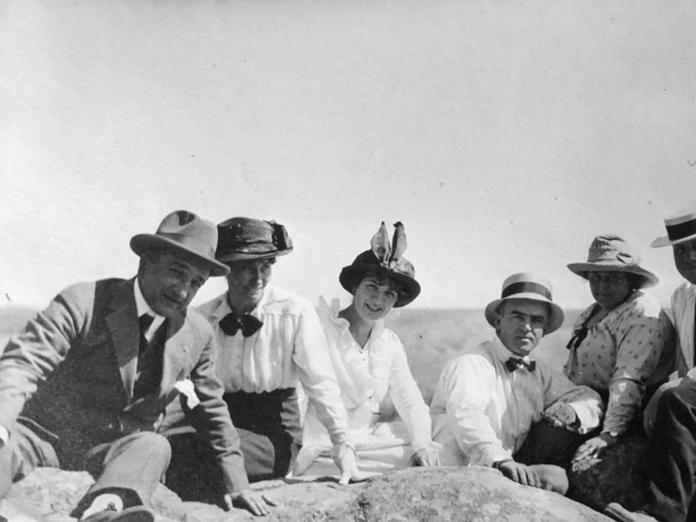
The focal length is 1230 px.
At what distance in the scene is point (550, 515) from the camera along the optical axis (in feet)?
15.7

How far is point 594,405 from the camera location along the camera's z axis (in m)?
5.12

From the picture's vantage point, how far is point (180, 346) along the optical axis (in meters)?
4.85

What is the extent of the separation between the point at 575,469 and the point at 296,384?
46.6 inches

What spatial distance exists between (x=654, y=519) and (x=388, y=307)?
1.38 metres

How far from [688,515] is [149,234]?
7.97 feet

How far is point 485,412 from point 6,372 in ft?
6.33

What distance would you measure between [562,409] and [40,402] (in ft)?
6.86

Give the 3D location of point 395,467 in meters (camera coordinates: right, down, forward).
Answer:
(0.19, 0.84, 5.03)

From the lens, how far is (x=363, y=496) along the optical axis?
190 inches

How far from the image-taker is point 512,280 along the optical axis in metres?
5.35

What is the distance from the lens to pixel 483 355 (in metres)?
5.19

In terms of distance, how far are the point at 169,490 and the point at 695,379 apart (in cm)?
216

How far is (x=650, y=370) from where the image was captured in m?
5.18

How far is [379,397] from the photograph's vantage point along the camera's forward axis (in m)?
5.20

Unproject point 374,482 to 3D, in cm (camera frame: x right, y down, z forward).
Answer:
(11, 88, 490)

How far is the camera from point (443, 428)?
512cm

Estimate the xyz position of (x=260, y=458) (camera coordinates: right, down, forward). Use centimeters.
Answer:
(-35, 80, 497)
